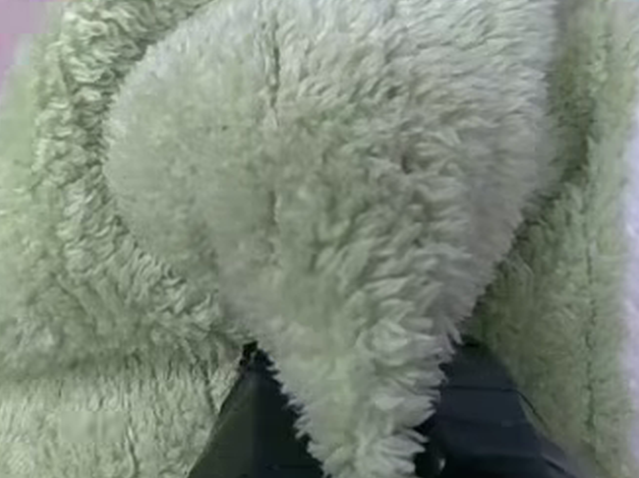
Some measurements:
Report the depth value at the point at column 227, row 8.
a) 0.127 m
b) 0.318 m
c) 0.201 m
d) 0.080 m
d) 0.080 m
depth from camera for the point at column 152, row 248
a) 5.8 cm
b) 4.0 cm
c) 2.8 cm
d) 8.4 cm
d) 8.4 cm
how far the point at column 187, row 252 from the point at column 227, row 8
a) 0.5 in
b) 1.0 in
b) 1.0 in
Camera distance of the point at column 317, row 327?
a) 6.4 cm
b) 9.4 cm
a) 6.4 cm
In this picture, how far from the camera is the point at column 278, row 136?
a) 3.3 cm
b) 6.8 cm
b) 6.8 cm
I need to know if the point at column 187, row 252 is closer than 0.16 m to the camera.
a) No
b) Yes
b) Yes
